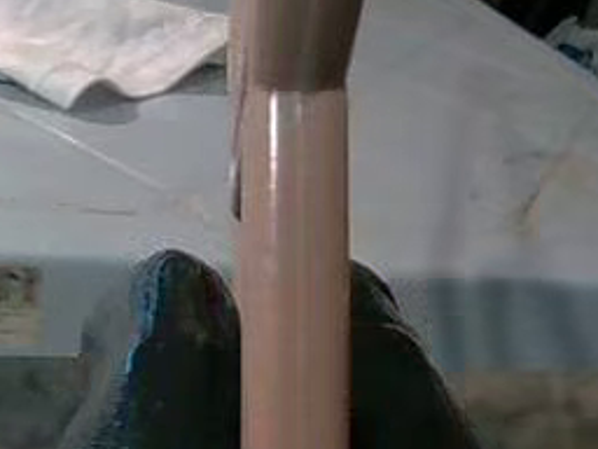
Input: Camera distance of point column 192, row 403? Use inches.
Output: It's roughly 2.5 inches from the lens.
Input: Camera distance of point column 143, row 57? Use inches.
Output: It's roughly 17.1 inches from the lens.
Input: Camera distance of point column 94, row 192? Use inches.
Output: It's roughly 12.1 inches from the lens.
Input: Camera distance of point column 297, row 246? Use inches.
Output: It's roughly 2.5 inches from the lens.
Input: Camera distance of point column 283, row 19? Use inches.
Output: It's roughly 2.6 inches from the lens.
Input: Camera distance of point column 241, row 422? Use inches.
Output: It's roughly 2.5 inches from the lens.
